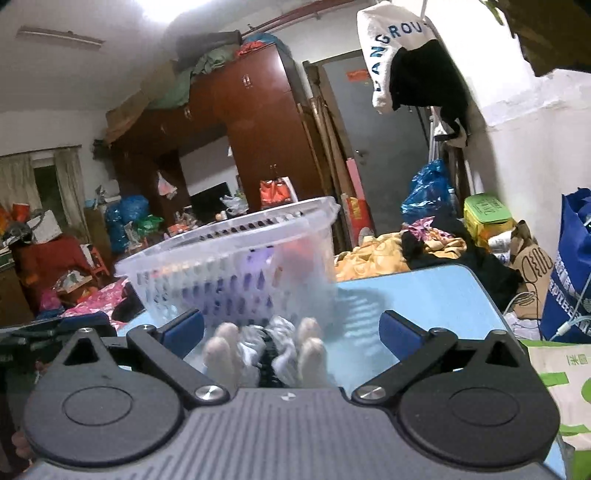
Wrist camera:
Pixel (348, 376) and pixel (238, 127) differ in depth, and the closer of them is pixel (348, 376).
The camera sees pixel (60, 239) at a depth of 2.3 m.
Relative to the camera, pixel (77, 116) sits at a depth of 2.8 m.
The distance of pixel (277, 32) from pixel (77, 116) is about 3.1 m.
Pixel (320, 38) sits 2.4 m from the camera.
